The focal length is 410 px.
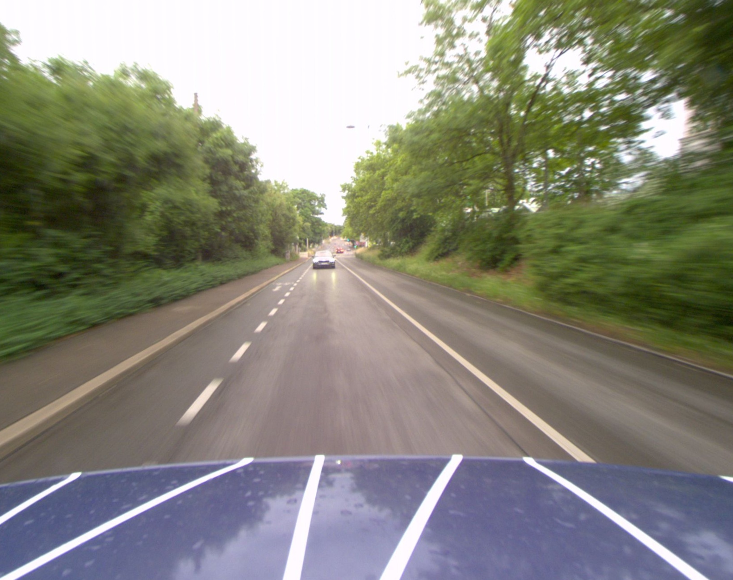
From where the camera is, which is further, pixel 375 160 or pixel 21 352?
pixel 375 160

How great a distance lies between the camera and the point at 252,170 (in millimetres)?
19593

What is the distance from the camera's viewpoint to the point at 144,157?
7.32 meters

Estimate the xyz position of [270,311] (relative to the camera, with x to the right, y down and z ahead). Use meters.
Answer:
(-2.71, 0.57, 11.01)

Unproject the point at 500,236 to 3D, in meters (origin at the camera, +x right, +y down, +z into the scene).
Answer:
(5.31, -2.23, 17.25)

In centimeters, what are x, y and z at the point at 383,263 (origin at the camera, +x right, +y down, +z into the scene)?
(129, -249, 3753)

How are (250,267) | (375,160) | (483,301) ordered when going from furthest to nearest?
(375,160)
(250,267)
(483,301)

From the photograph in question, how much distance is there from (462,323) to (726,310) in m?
4.25

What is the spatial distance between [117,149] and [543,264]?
10226mm

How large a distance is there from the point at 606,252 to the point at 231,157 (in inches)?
537

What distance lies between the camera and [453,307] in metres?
12.0

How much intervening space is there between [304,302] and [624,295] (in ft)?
26.5

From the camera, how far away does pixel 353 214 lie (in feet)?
206

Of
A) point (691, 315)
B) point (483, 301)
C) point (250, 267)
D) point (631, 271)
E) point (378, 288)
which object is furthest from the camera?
point (250, 267)

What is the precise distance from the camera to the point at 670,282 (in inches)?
266

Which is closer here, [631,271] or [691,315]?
[691,315]

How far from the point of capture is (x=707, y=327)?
21.1ft

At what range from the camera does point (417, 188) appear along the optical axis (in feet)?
60.0

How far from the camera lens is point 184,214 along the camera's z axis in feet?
41.4

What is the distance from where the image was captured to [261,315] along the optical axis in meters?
10.3

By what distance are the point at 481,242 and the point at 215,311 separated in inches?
491

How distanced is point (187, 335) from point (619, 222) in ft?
31.2

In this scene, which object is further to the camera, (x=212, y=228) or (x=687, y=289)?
(x=212, y=228)
